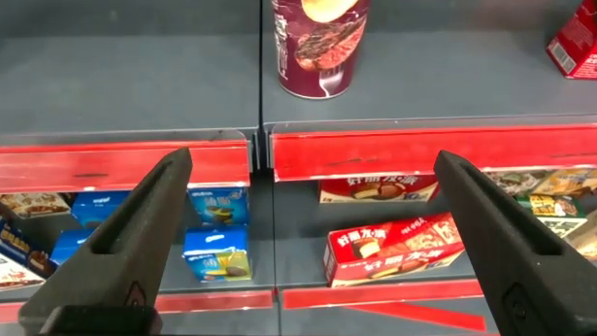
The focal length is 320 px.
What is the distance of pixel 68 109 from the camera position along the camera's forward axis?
25.9 centimetres

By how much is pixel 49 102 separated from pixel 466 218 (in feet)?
1.047

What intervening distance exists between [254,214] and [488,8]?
49.0 centimetres

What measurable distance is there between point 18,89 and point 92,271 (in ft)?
0.980

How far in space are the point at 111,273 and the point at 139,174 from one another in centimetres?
20.1

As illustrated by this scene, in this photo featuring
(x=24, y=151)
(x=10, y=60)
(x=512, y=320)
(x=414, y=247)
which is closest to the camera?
(x=512, y=320)

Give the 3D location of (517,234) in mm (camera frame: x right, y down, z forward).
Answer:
(58, 18, 85)

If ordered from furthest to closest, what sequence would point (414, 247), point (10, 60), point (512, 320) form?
point (414, 247)
point (10, 60)
point (512, 320)

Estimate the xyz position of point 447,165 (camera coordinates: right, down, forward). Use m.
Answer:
(0.054, -0.001, 0.116)

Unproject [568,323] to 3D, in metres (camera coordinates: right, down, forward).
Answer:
(0.054, 0.031, 0.064)

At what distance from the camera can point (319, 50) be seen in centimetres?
22.9

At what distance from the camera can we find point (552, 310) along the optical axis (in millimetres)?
68

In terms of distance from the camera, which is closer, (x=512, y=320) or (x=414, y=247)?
(x=512, y=320)

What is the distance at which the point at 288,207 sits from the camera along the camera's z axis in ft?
2.106

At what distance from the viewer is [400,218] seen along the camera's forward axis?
24.76 inches

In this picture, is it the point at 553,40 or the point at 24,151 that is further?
the point at 553,40

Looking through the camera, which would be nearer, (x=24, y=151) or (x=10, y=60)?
(x=24, y=151)

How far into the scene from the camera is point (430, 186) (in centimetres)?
61.8

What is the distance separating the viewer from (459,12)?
0.346 m

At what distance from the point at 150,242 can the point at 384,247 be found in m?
0.454

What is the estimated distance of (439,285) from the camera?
0.562 meters

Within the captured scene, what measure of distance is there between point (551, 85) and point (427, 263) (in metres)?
0.350

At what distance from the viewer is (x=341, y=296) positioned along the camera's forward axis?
0.561 meters
